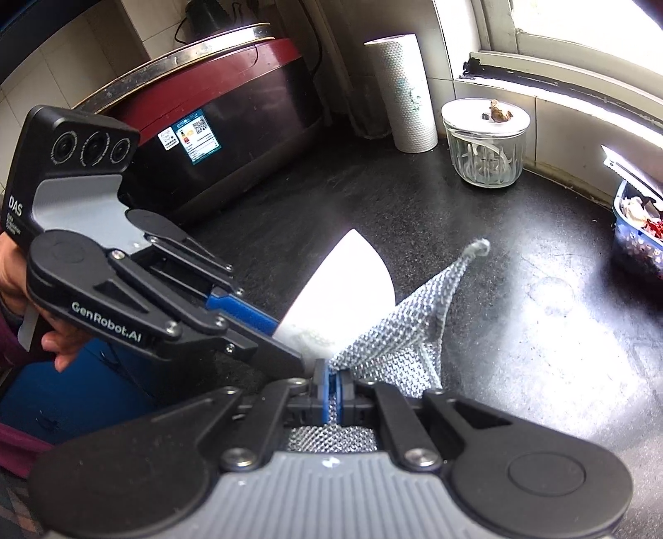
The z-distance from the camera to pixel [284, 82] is 37.1 cm.
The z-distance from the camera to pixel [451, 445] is 6.2 cm.
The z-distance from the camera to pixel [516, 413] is 16.6 cm.
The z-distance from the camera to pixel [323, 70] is 45.7 cm.
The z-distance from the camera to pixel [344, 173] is 42.7 cm.
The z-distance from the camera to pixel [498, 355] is 19.8 cm.
